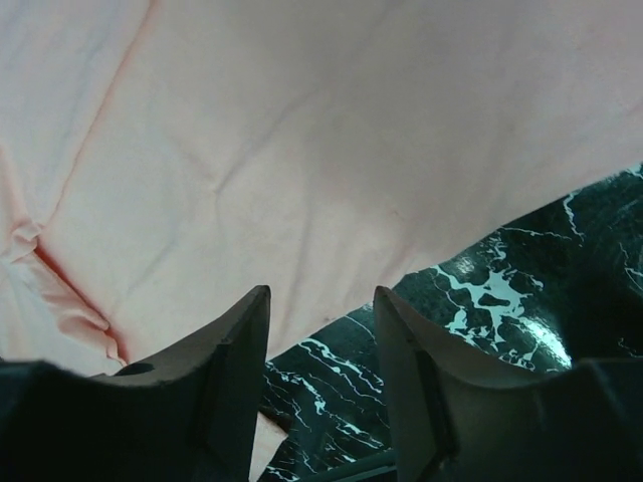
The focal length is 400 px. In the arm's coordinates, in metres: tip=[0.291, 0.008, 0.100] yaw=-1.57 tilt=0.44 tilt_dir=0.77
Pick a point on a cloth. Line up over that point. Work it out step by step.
Cloth: at (202, 151)
Going straight down, the gripper lands at: (371, 199)
Error right in the image ~ -0.103 m
Error up in the image ~ 0.020 m
Image right, in the arm's axes = (cos(yaw), sin(yaw)) = (cos(-1.57), sin(-1.57)) = (0.001, -1.000)
Image up, in the arm's axes = (-sin(yaw), cos(yaw)) = (1.000, 0.001)
Move = error right * image right + error up * image up = -0.103 * (0.001, -1.000) + 0.020 * (1.000, 0.001) = (0.020, 0.103) m
Goal = tip + move = (0.291, 0.008) + (0.020, 0.103) = (0.311, 0.111) m
Distance to move = sqrt(0.020**2 + 0.103**2) = 0.105 m
Lined up before moving (within 0.02 m)? 0.105 >= 0.02, so no
